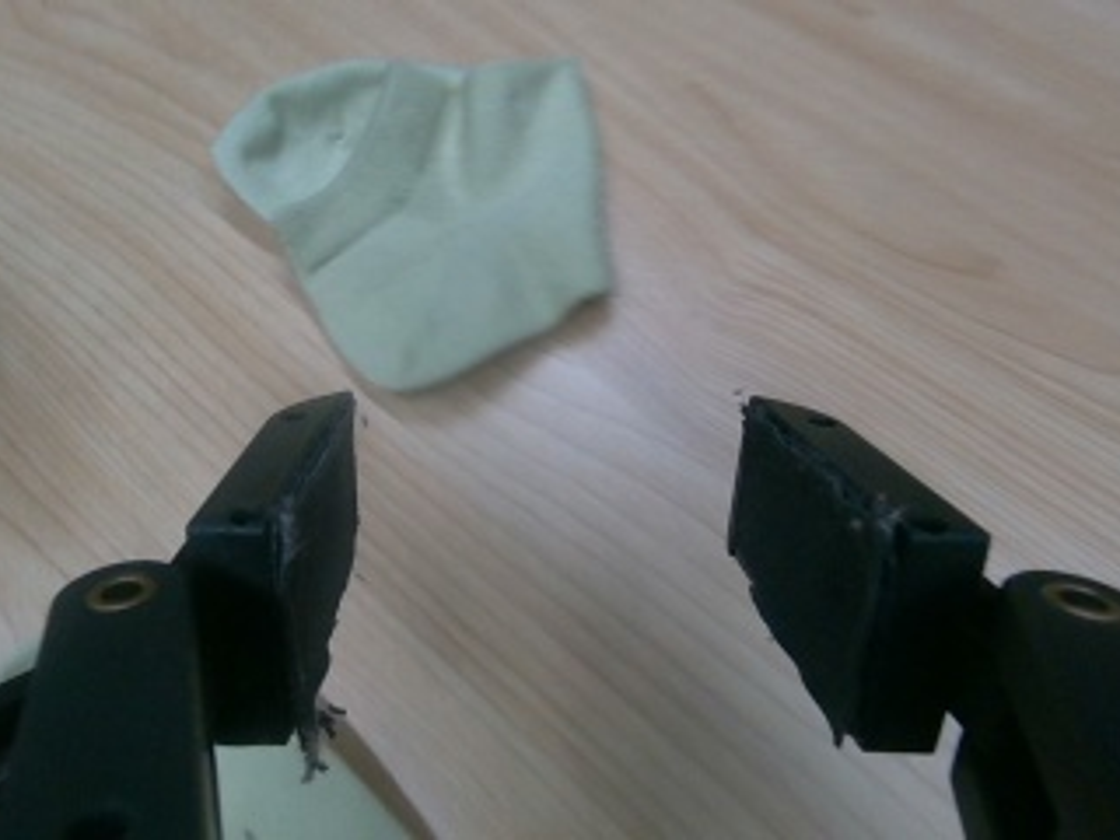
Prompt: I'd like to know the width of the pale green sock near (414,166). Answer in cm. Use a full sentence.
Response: The real width of the pale green sock near (414,166) is roughly 9.6 centimeters.

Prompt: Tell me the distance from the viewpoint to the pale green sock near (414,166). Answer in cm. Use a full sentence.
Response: The scene depth at the pale green sock near (414,166) is 21.1 centimeters.

